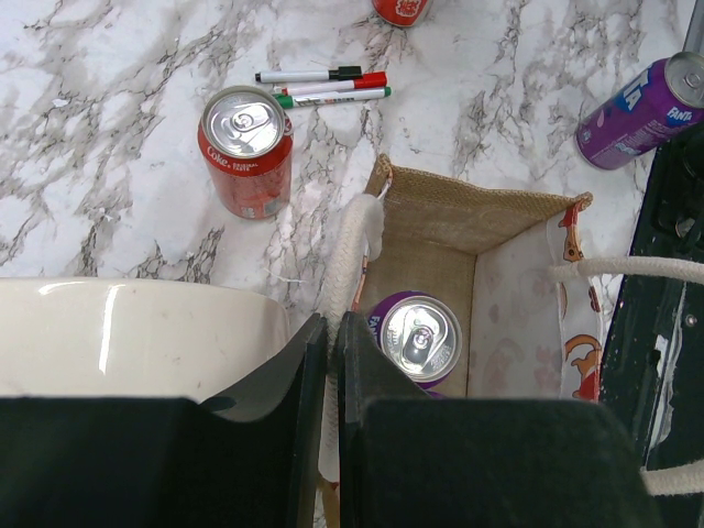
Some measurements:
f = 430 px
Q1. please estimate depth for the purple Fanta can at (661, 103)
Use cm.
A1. I'd say 36.0 cm.

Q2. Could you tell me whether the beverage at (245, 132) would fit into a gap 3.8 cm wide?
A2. No.

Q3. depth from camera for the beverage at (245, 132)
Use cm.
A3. The beverage at (245, 132) sits about 28.4 cm away.

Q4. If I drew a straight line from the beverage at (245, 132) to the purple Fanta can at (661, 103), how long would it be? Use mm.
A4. roughly 343 mm

